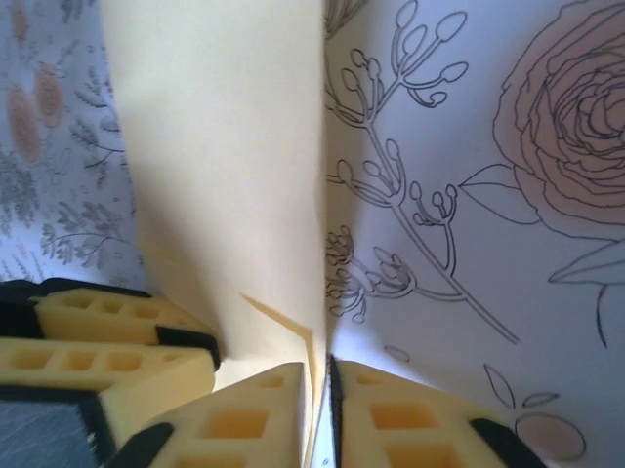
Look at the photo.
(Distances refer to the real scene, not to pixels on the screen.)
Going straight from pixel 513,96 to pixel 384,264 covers 5 cm.
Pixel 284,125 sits 10 cm from the camera.
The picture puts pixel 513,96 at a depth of 7 cm.
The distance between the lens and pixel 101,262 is 19 cm.
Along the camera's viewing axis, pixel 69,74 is 16 cm out.
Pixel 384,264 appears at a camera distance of 9 cm.
